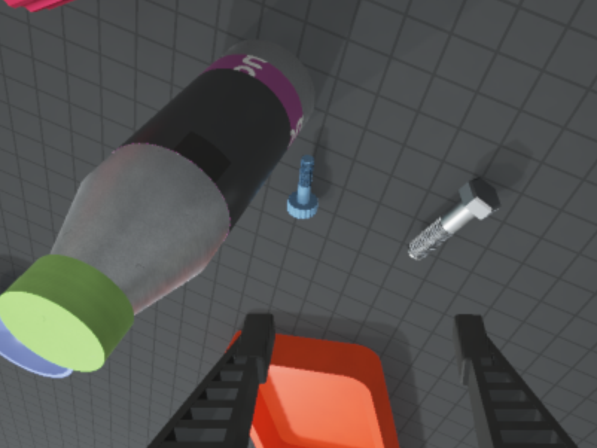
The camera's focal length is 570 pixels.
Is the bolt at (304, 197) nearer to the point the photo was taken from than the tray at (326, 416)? yes
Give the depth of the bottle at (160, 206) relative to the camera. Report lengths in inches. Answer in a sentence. The photo places the bottle at (160, 206) at a depth of 6.5 in.
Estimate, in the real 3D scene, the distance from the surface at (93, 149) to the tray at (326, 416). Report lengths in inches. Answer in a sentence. The real-world distance between the surface at (93, 149) and the tray at (326, 416) is approximately 9.1 in.
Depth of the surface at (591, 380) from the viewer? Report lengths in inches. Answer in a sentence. Relative to the camera, the surface at (591, 380) sits at a depth of 11.4 in.
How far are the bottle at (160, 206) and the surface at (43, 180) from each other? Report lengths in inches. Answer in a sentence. As the crow flies, the bottle at (160, 206) to the surface at (43, 180) is 8.3 in.
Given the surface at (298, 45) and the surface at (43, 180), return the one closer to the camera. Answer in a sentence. Comparing the surface at (298, 45) with the surface at (43, 180), the nearer to the camera is the surface at (298, 45).
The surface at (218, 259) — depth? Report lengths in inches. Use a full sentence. The distance between the camera and the surface at (218, 259) comes out to 13.3 in.
